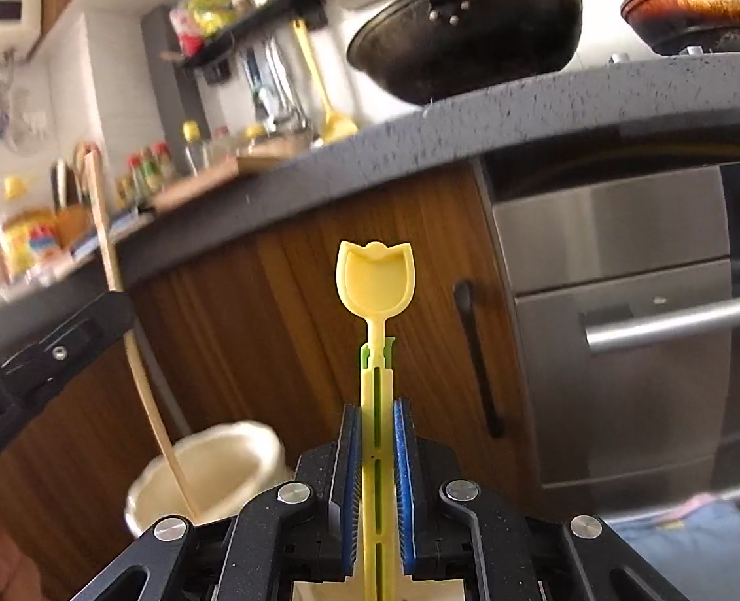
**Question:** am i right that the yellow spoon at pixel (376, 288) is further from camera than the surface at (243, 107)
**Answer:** No

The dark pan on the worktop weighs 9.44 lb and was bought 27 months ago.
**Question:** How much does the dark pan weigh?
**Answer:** The dark pan weighs 9.44 lb.

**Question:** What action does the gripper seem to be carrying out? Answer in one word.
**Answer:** Holding

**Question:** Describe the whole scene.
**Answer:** A black gripper with blue pads is holding a yellow and green utensil with a tulip-shaped end in a kitchen. Behind it are wooden cabinets with a black handle, a stainless steel appliance and a cream-coloured container with a long stick in it. Bottles, utensils and dark pans sit on or above the grey speckled worktop.

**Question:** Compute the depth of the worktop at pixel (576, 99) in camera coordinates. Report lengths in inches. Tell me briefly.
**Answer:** It's roughly 8.8 inches from the lens.

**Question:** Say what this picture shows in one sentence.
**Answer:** The picture shows a gripper holding up a yellow tulip-shaped utensil in front of kitchen cabinets and a grey worktop.

